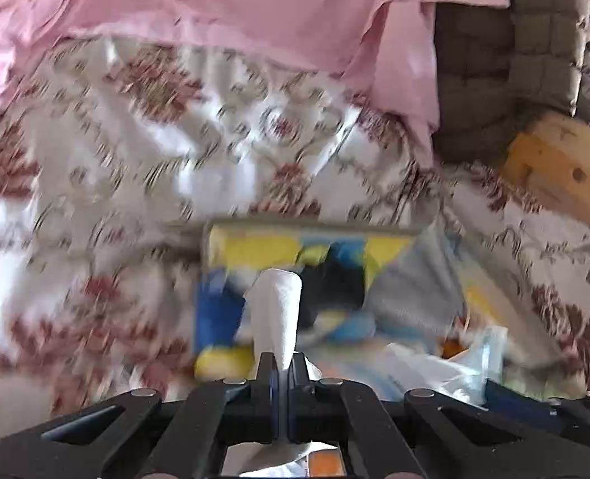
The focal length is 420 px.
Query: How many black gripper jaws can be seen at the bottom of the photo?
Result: There are two black gripper jaws.
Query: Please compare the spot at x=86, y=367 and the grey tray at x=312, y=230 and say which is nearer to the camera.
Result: spot at x=86, y=367
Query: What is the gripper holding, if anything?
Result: The gripper is pinching a thin, soft white piece of material that looks like cloth or tissue.
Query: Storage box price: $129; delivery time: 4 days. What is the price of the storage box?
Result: It costs $129.
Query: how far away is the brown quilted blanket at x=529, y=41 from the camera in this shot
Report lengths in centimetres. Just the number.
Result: 62.6
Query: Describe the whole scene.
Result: A shallow box or tray with a yellow and blue interior sits on a white fabric with a dark red floral pattern, and it holds a mix of items, including a grey piece of cloth and something black. Pink fabric is draped along the top, with a brown quilted item and some wood at the upper right. A black gripper reaches in from the bottom.
